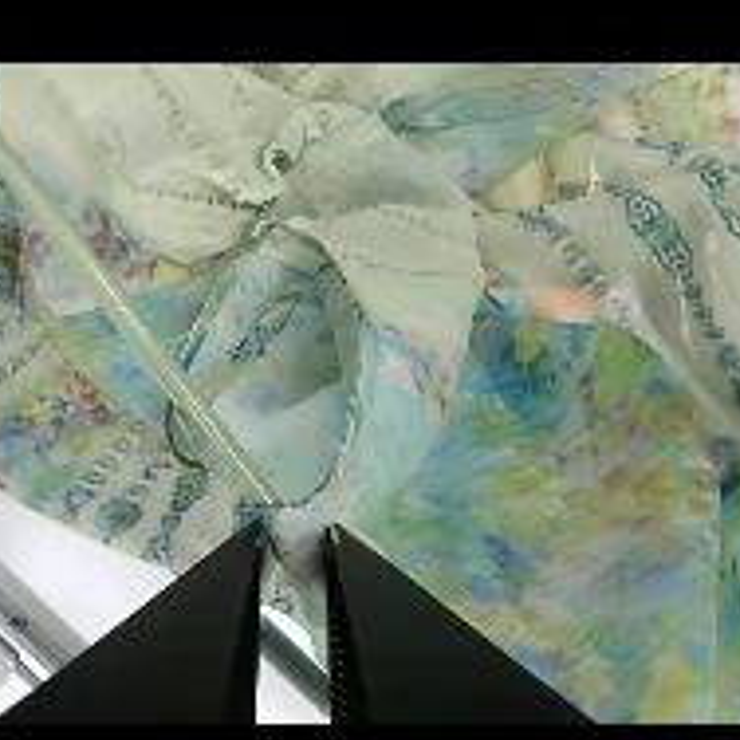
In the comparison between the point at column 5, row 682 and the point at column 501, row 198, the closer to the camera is the point at column 501, row 198.
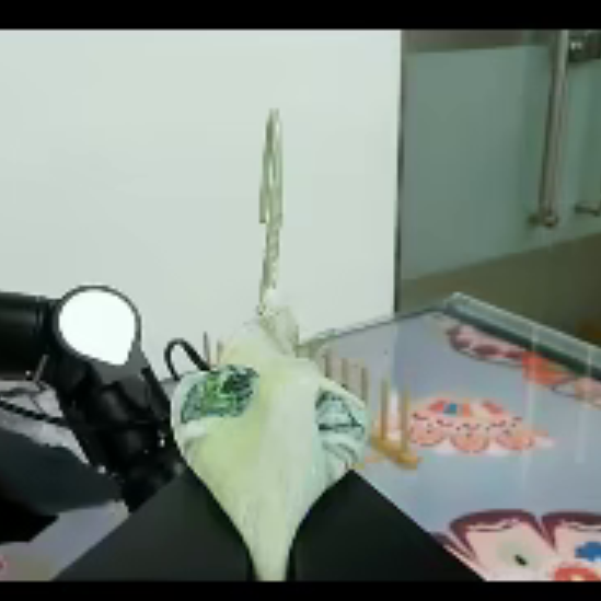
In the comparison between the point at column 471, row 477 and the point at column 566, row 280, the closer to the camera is the point at column 471, row 477.
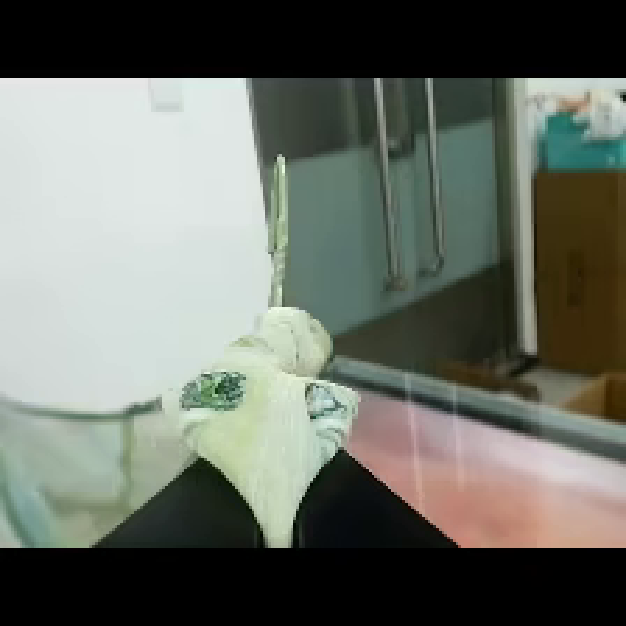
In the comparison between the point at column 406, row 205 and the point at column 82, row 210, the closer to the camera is the point at column 82, row 210.
